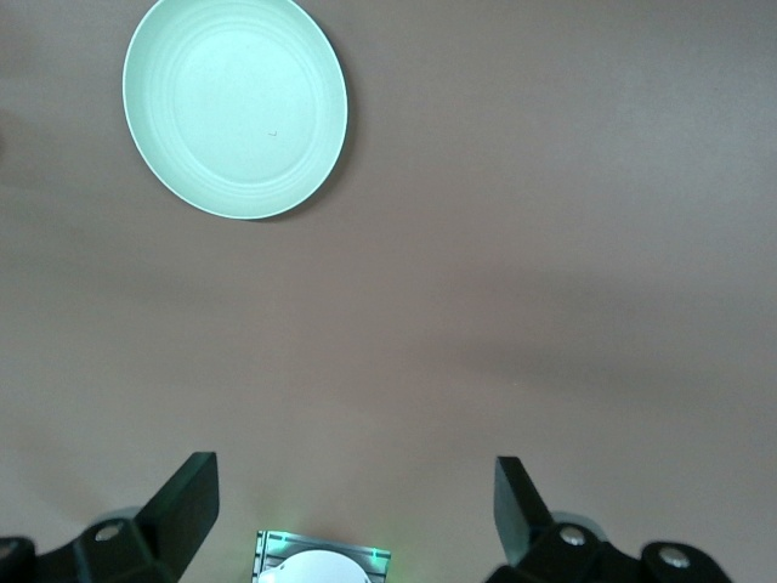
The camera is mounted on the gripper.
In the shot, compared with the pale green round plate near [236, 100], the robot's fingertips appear lower.
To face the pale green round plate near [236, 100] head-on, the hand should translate 5.8 inches to the left and 8.7 inches up.
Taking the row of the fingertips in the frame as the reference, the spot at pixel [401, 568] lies below it.
